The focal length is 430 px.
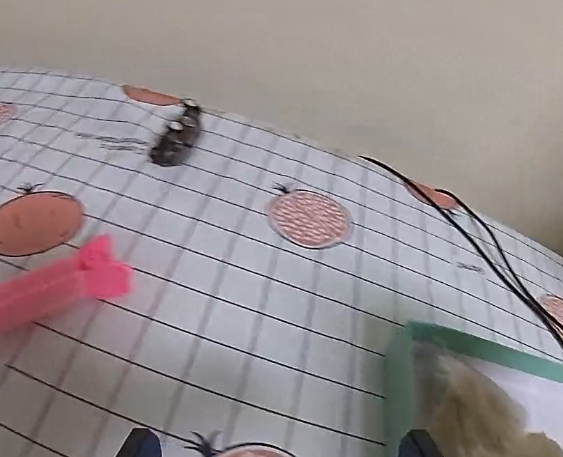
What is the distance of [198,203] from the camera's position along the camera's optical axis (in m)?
0.303

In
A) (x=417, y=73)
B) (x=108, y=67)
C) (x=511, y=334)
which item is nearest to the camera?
(x=511, y=334)

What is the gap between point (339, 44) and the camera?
0.396 meters

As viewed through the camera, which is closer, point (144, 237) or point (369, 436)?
point (369, 436)

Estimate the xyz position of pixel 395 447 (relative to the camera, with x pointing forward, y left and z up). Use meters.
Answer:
(0.192, -0.060, -0.109)

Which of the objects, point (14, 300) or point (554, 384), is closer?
point (14, 300)

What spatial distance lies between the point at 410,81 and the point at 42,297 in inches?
14.73

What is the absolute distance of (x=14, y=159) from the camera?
29.2 centimetres

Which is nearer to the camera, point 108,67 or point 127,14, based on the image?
point 127,14

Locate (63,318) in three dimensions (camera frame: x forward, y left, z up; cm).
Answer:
(20.5, 11.8, -4.4)

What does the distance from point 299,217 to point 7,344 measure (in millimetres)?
218

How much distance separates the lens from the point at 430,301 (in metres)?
0.299

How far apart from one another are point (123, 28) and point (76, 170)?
0.686ft

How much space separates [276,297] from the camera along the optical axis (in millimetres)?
258

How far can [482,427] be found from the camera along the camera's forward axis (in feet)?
0.625

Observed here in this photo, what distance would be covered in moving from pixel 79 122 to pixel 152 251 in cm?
17.5

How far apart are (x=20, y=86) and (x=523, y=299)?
539 millimetres

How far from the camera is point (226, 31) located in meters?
0.405

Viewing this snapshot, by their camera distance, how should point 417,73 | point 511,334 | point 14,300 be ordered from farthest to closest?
point 417,73 > point 511,334 > point 14,300

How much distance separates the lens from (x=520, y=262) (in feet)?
1.261

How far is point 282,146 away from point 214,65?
4.91 inches

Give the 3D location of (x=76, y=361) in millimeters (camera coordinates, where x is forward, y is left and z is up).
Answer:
(190, 104, -63)

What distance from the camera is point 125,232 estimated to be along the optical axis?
26.4cm
